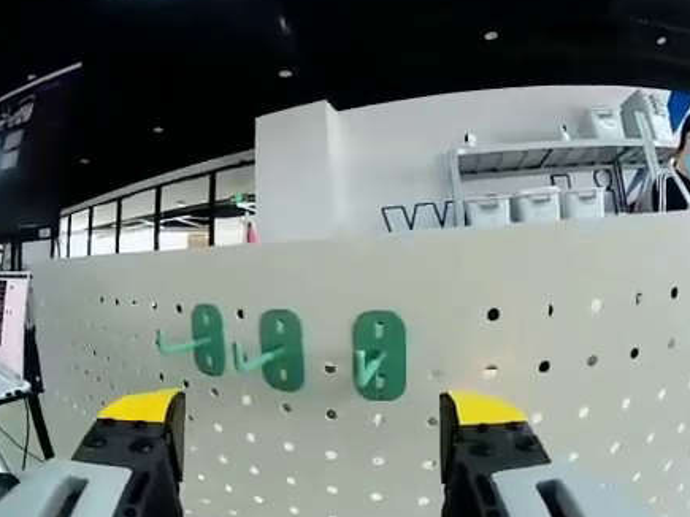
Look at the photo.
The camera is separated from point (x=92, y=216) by 458 cm.
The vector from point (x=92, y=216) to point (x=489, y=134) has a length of 594 cm.
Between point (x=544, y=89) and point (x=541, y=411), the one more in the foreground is point (x=541, y=411).
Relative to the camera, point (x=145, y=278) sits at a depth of 21 cm.
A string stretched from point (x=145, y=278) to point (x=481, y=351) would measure 22 cm.
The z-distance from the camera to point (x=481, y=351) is 14 cm.
